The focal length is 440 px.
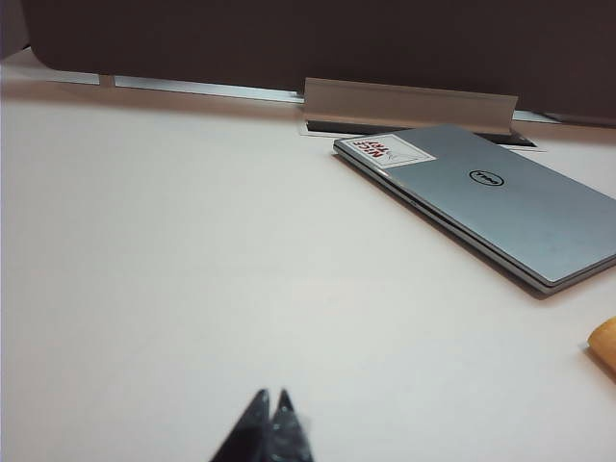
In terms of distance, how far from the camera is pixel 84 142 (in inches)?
20.62

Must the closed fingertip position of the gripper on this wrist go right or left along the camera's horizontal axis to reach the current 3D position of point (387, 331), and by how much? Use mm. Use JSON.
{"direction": "right", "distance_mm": 61}

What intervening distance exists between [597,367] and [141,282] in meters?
0.337

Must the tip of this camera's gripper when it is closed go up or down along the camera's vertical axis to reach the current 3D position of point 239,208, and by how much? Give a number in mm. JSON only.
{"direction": "up", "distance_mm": 62}

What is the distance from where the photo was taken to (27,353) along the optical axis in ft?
0.874

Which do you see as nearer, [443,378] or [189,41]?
[443,378]

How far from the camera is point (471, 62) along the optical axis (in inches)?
28.73

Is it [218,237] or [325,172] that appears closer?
[218,237]

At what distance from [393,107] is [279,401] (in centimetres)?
59.5

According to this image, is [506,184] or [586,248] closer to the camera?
[586,248]

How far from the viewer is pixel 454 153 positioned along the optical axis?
581mm

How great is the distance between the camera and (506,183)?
0.519 metres

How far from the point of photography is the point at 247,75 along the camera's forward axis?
713 mm

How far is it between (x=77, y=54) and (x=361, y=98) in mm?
446

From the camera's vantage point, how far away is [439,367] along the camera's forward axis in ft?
0.966

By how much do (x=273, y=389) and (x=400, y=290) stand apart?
14.2cm

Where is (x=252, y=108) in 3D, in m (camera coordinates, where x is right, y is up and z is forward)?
(-0.103, 0.201, 0.711)

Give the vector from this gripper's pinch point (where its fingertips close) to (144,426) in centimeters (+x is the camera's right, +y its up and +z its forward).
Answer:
(-8.3, -6.7, 14.1)

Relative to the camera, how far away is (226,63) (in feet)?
2.288

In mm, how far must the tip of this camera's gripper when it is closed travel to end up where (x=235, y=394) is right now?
178

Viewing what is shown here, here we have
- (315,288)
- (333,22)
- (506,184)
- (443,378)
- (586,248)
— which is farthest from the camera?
(333,22)

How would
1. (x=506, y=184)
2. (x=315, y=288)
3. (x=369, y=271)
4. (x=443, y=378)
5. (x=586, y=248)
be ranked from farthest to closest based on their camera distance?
(x=506, y=184) → (x=586, y=248) → (x=369, y=271) → (x=315, y=288) → (x=443, y=378)

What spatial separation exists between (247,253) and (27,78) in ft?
1.919

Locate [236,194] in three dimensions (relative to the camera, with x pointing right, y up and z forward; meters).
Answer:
(-0.085, 0.039, 0.462)

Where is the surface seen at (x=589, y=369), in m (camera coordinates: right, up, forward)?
(0.192, -0.096, 0.309)

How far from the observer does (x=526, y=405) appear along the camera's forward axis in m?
0.276

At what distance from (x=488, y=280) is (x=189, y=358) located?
257 mm
